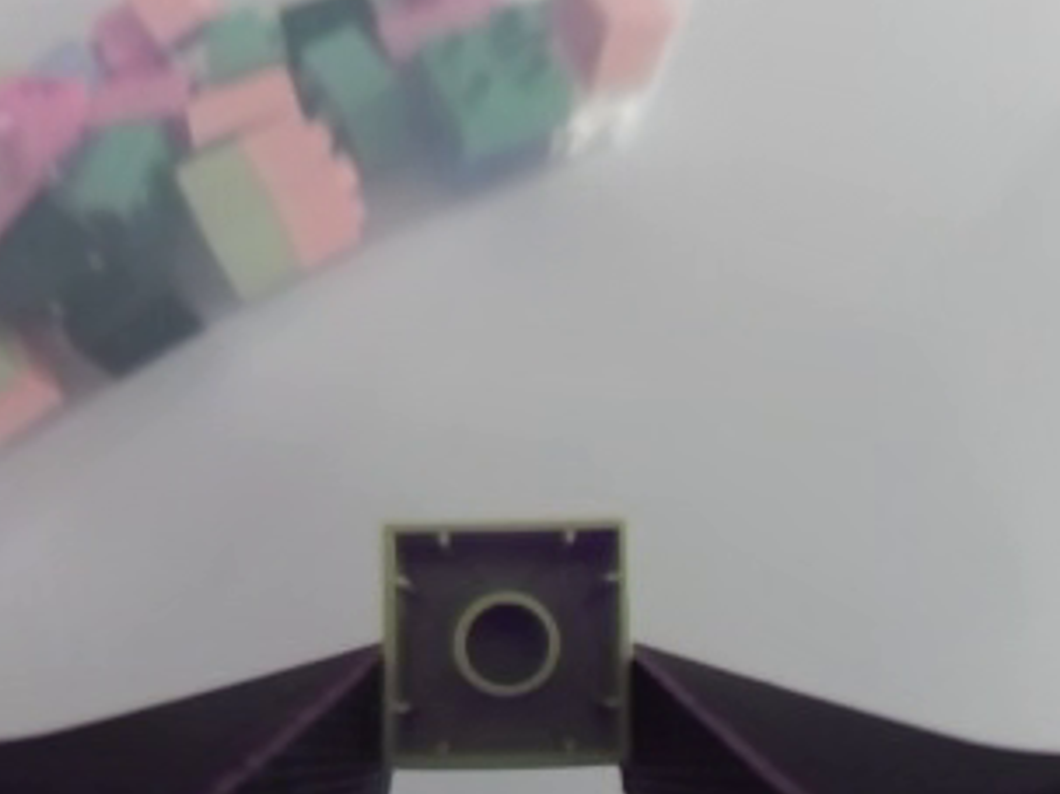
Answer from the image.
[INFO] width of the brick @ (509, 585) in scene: 3 cm
